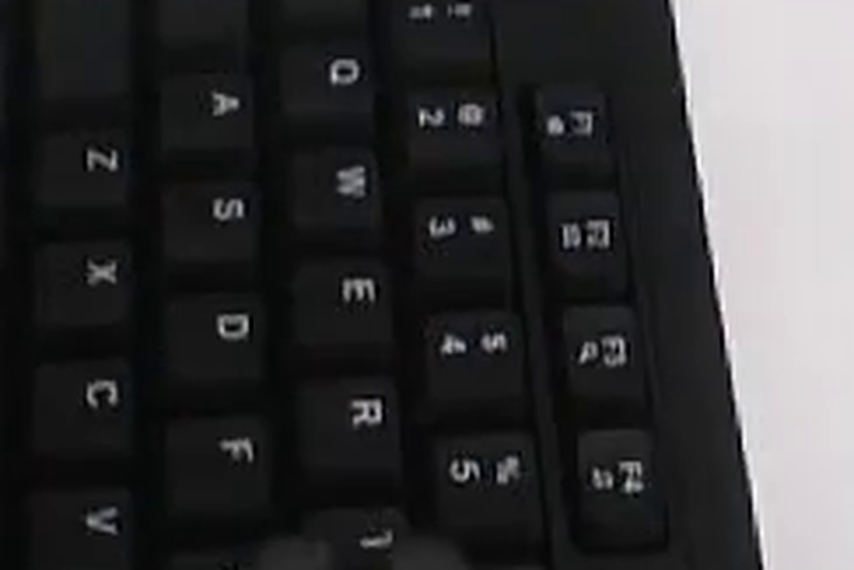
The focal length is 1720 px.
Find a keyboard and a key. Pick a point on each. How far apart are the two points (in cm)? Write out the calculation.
Keyboard: pixel (222, 215), depth: about 25.9 cm
Key: pixel (621, 494), depth: about 24.3 cm
Difference across the image: about 7.0 cm
Depth difference = 25.9 - 24.3 = 1.6 cm
Straight-line distance = sqrt(difference across the image^2 + depth difference^2) = sqrt(7.0^2 + 1.6^2) = 7.2 cm
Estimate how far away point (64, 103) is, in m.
0.266
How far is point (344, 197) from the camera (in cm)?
26.1
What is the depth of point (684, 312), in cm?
25.8
